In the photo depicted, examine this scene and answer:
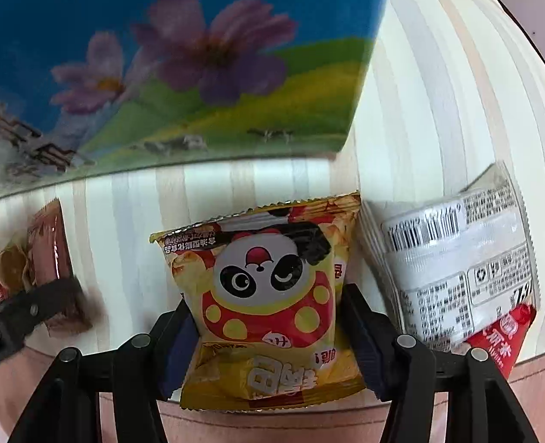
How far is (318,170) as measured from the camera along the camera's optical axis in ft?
0.35

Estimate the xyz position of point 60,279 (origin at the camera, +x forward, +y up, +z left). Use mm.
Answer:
(114, -34, 121)

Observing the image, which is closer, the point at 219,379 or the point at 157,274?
the point at 219,379

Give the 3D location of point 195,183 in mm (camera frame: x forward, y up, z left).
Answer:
(115, 17, 34)

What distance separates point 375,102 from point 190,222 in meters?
0.10

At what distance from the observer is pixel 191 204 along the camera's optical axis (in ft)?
0.38

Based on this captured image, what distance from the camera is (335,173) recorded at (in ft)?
0.35

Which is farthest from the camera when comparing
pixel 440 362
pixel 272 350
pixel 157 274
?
pixel 157 274

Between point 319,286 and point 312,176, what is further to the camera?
point 312,176

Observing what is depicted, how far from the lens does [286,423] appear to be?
110 mm

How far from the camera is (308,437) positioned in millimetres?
107

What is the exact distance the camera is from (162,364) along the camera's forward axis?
67mm

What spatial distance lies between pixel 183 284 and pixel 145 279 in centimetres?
4.3

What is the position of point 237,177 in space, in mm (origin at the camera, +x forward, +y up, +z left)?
(112, 19, 15)

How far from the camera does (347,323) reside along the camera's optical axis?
93 millimetres

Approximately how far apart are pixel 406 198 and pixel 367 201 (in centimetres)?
1.8

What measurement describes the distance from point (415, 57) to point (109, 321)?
21.9 cm

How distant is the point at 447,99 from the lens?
0.10 meters

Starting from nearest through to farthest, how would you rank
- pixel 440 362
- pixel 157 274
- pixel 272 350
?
pixel 440 362 → pixel 272 350 → pixel 157 274

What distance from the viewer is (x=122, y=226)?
0.394ft

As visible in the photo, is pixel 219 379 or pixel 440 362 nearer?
pixel 440 362

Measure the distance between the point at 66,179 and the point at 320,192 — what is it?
14.6 centimetres

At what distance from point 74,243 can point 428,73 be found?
21.8 cm
